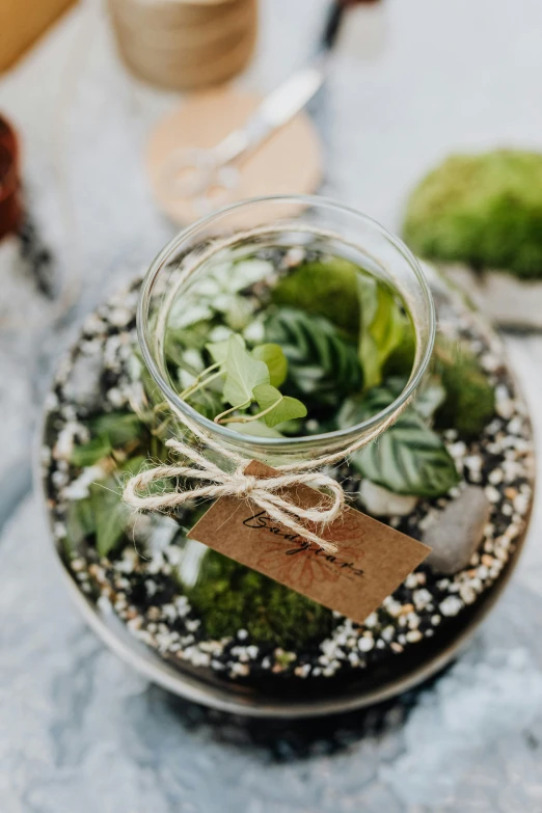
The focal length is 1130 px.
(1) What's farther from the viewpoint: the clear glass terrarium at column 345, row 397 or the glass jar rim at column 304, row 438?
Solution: The clear glass terrarium
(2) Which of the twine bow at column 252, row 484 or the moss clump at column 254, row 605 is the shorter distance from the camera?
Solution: The twine bow
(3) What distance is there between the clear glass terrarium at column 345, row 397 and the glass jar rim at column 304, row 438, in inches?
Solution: 4.3 inches
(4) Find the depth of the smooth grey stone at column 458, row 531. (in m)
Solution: 0.494 metres
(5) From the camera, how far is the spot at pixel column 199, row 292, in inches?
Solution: 19.3 inches
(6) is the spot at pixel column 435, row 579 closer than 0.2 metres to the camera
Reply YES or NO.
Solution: NO
